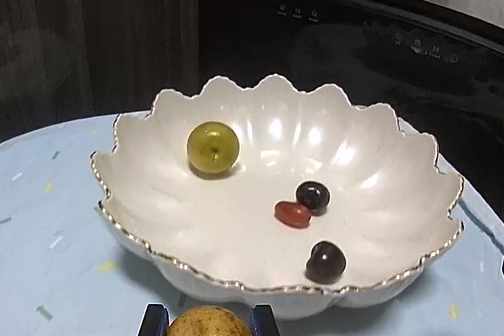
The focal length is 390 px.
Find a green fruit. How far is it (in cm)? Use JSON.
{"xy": [212, 147], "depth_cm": 33.6}
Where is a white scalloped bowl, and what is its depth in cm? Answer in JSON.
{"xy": [370, 162], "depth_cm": 34.6}
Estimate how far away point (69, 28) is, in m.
0.50
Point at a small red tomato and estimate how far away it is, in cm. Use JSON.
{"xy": [292, 214], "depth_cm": 30.0}
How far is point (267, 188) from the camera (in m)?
0.35
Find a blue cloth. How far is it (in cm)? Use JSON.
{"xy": [12, 267], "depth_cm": 27.6}
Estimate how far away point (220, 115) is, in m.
0.38
